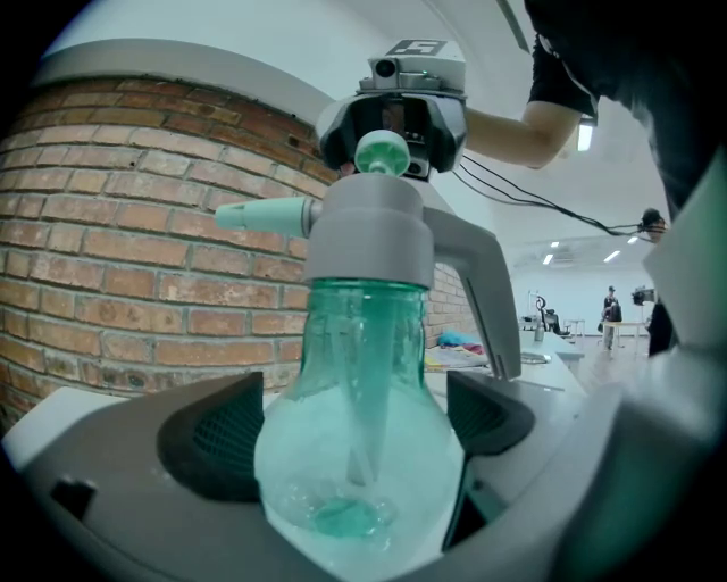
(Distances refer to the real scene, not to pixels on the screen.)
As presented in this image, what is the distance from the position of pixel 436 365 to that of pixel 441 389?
127mm

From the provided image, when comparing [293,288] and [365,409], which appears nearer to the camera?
[365,409]

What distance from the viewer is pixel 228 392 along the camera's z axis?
0.229 feet

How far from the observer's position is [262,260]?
322mm

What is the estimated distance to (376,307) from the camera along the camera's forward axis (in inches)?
2.97

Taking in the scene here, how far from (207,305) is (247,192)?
0.241 metres

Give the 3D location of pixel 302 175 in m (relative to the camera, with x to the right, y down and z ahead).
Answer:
(-0.149, -0.294, 0.377)

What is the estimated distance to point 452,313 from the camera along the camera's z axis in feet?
3.389

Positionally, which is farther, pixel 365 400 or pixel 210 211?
pixel 210 211

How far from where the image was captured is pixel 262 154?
1.002ft

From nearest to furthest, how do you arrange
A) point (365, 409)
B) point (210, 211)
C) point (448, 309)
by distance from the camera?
point (365, 409), point (210, 211), point (448, 309)

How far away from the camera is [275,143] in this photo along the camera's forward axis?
322mm

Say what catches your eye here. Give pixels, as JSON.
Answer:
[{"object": "see-through teal spray bottle", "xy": [357, 455]}, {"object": "teal knob", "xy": [384, 151]}]

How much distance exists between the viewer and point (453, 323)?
1.055 metres

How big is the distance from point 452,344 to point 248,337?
0.866 meters

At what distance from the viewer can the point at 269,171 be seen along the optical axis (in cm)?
32.2

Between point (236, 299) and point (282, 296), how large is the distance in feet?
0.304

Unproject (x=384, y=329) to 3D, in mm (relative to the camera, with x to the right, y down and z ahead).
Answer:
(10, 17, 75)
